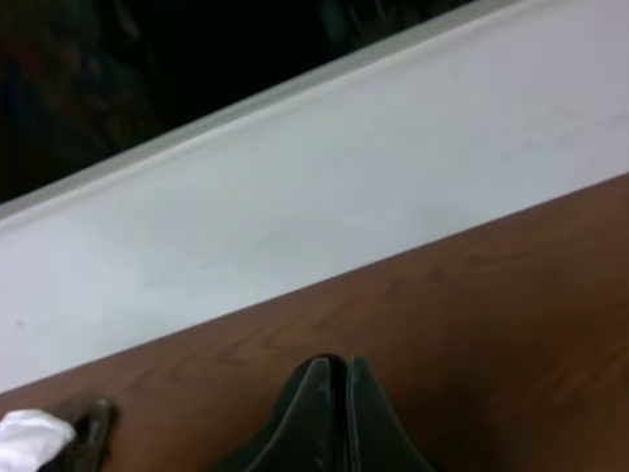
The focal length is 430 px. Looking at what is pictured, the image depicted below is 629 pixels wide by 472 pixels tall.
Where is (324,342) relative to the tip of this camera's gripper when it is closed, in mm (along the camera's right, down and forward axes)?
(13, 155, 660)

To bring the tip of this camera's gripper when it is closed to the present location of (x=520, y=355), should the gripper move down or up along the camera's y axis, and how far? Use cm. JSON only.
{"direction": "down", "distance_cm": 14.0}

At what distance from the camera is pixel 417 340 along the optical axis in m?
0.685

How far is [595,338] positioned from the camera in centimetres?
57.3

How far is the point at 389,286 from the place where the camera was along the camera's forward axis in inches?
30.84

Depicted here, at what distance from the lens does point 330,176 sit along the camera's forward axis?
0.706 meters

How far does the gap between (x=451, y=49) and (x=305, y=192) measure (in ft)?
1.022

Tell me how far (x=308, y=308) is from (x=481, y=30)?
550mm

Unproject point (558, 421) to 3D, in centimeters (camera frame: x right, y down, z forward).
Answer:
(31.2, 23.7, 52.2)

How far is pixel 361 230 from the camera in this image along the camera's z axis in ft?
2.569

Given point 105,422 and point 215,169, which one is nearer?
point 215,169

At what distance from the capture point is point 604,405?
1.682 ft

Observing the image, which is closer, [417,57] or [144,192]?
[417,57]

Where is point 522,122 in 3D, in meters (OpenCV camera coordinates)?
(0.335, -0.183, 0.663)

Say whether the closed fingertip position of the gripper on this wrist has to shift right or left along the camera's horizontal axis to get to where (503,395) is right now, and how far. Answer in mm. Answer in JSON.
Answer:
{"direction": "right", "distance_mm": 257}

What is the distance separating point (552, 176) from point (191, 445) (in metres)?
0.776

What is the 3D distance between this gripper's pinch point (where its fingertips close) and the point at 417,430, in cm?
56.4

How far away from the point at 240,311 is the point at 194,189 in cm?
30.5

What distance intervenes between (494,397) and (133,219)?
63.0 centimetres

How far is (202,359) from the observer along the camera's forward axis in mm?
844

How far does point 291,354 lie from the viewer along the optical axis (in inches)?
30.13

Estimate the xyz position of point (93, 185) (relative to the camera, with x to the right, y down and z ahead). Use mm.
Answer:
(-347, -80, 689)

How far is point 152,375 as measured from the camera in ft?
2.843

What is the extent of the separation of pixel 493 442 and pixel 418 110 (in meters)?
0.477

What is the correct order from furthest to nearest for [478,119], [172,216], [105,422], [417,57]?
[105,422], [172,216], [478,119], [417,57]

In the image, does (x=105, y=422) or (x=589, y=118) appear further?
(x=105, y=422)

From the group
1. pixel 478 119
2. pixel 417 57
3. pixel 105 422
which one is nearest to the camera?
pixel 417 57
